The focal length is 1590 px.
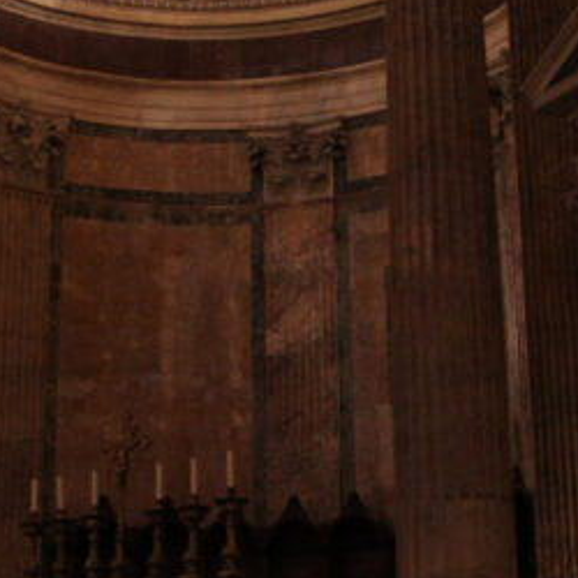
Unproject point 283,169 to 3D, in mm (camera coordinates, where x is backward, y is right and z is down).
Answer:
(-18235, -67, -1366)

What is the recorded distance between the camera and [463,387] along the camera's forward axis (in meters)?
9.95

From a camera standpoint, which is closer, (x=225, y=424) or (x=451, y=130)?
(x=451, y=130)

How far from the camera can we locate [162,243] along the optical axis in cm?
1808

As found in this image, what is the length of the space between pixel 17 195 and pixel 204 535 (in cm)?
408

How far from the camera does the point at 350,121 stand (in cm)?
1814

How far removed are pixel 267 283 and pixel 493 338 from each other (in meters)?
8.07

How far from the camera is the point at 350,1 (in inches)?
718

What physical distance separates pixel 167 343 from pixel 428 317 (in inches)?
317

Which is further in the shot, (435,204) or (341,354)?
(341,354)

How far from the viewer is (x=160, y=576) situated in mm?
14364

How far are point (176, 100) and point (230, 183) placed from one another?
1156mm

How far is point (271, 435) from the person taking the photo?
57.7 feet

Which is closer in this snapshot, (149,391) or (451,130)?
(451,130)

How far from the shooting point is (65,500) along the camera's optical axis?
1665cm

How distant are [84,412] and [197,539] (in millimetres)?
3104

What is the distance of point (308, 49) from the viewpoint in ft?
60.7

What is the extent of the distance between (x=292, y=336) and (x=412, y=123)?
24.7ft

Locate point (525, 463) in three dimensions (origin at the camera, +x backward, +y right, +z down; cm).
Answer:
(-1549, 228, 167)

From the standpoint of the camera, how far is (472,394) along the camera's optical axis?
9944 millimetres

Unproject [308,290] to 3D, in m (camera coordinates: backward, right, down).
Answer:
(-17.82, 0.22, 0.01)
